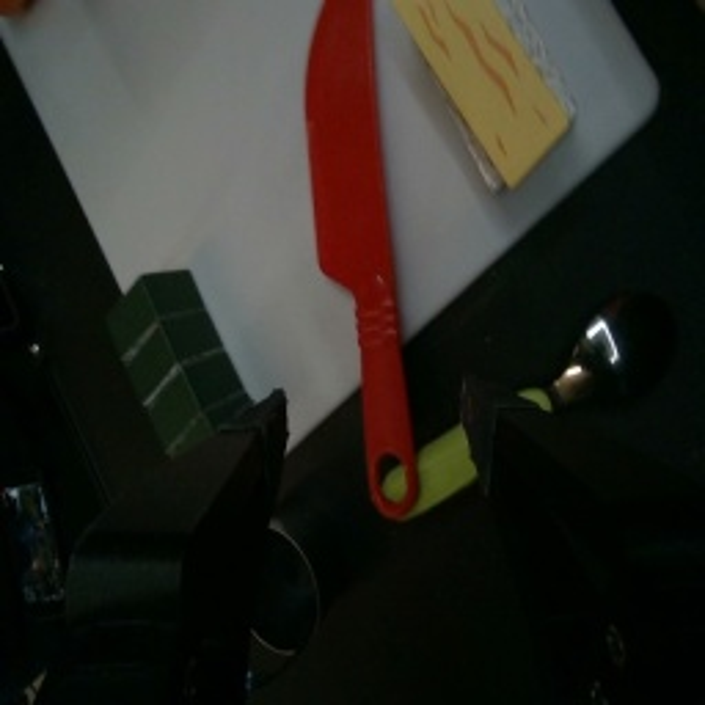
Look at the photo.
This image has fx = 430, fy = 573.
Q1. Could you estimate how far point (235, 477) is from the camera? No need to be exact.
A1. I'd estimate 4 in.

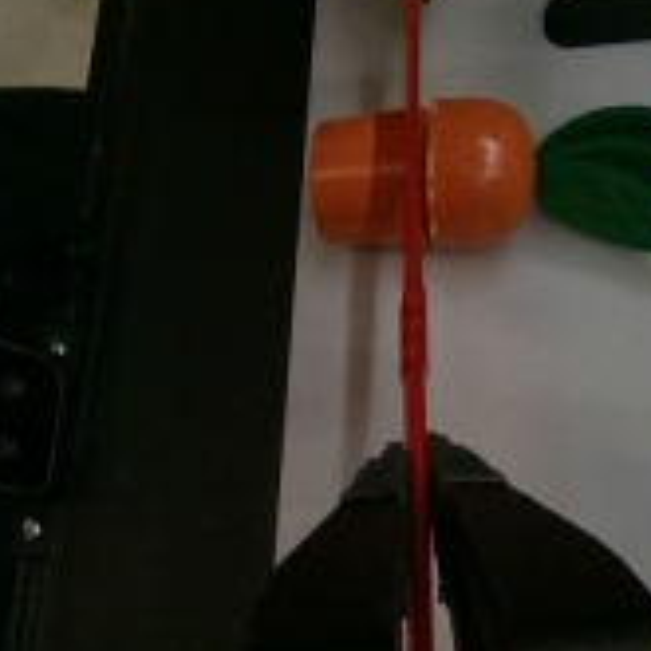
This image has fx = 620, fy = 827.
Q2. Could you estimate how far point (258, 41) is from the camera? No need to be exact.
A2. I'd estimate 12 in.

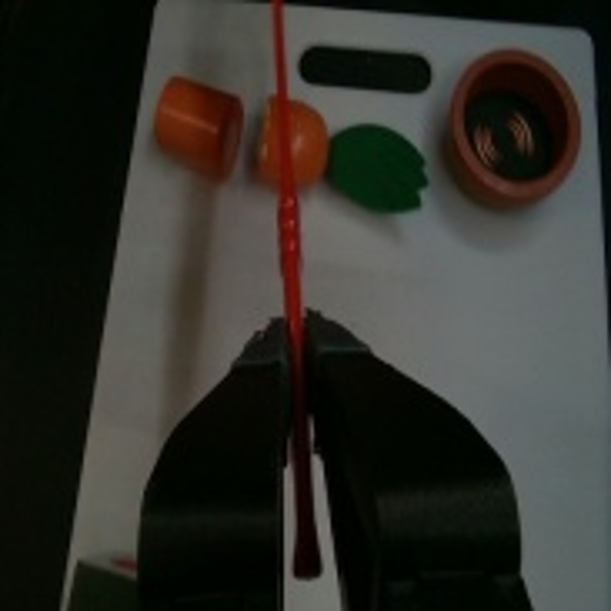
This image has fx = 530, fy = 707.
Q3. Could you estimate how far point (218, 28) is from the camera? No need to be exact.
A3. I'd estimate 13 in.

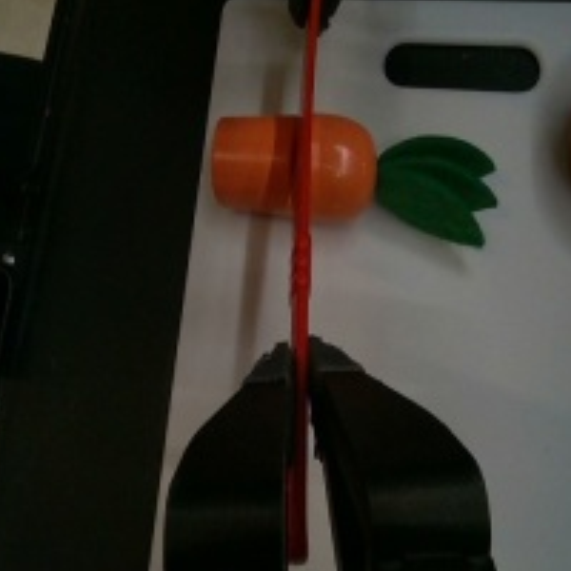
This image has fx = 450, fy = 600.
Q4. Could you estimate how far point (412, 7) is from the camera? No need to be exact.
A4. I'd estimate 11 in.

